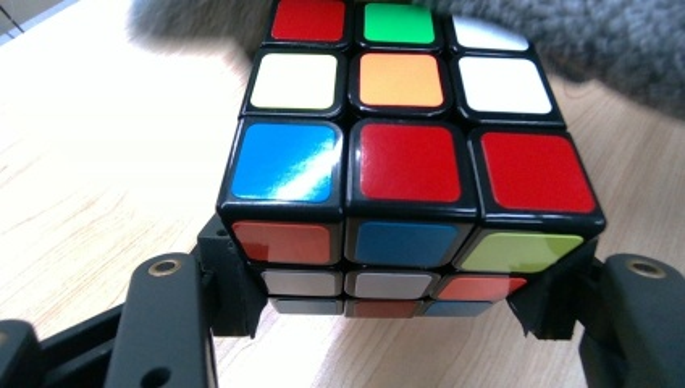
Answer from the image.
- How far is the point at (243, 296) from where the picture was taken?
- I'd say 75 mm.
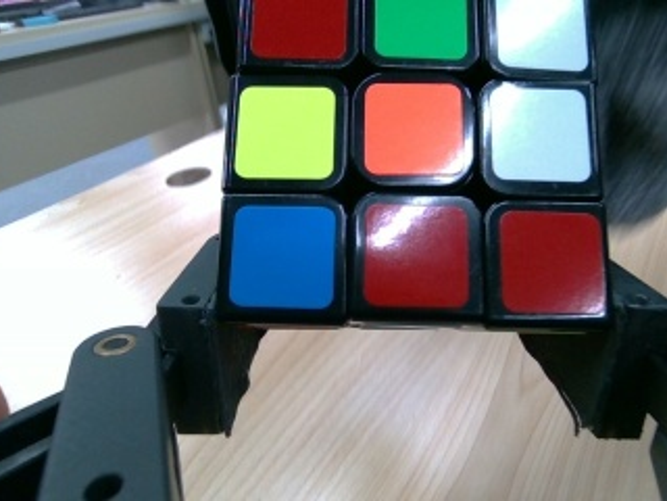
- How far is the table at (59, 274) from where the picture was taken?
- I'd say 353 mm.
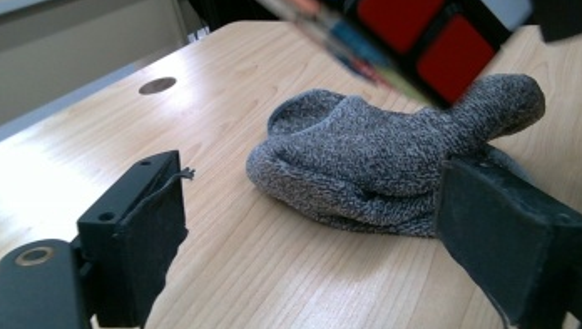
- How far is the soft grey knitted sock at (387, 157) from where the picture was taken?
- I'd say 188 mm.
